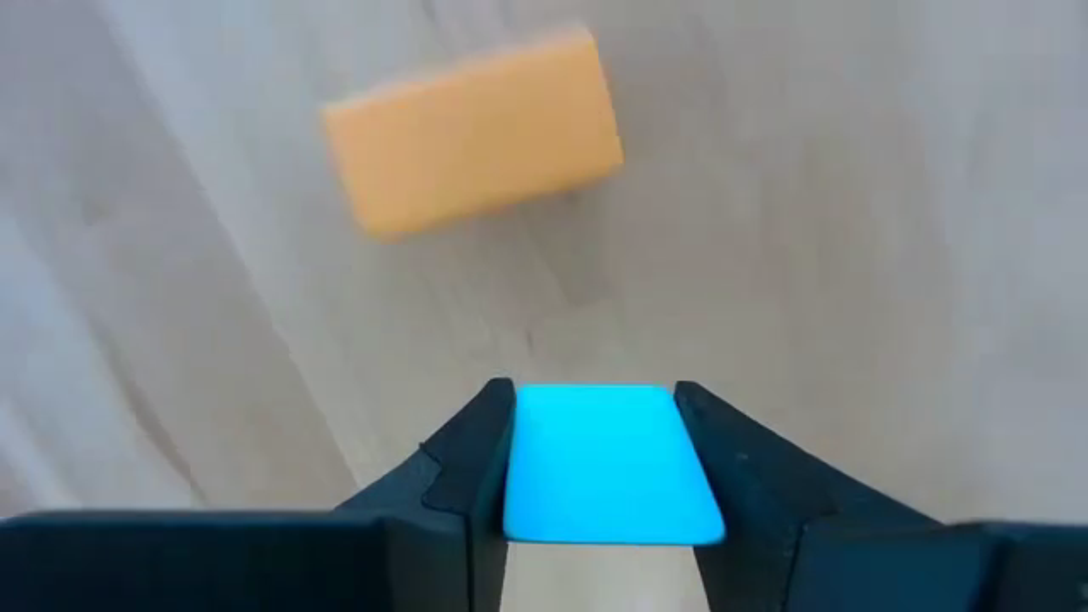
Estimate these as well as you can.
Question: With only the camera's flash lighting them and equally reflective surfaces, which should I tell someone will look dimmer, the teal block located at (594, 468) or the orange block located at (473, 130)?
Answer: The orange block.

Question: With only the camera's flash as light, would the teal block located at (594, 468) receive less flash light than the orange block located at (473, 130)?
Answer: No.

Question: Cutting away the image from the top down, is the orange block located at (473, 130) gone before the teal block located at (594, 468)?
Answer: Yes.

